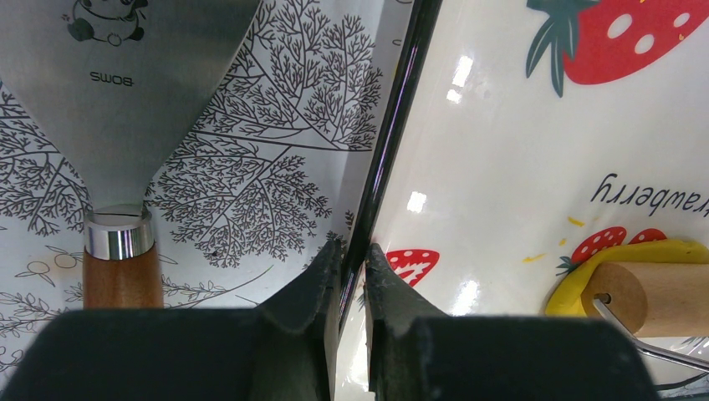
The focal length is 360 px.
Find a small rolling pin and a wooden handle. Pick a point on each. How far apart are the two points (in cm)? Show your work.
Small rolling pin: pixel (658, 291), depth ≈ 17.9 cm
Wooden handle: pixel (121, 281), depth ≈ 11.9 cm
Difference in the image plane ≈ 23.2 cm
Depth difference = 17.9 - 11.9 = 6.0 cm
Straight-line distance = sqrt(difference in the image plane^2 + depth difference^2) = sqrt(23.2^2 + 6.0^2) = 24.0 cm
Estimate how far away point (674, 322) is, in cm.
18.1
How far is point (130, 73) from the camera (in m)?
0.104
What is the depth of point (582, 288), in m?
0.202
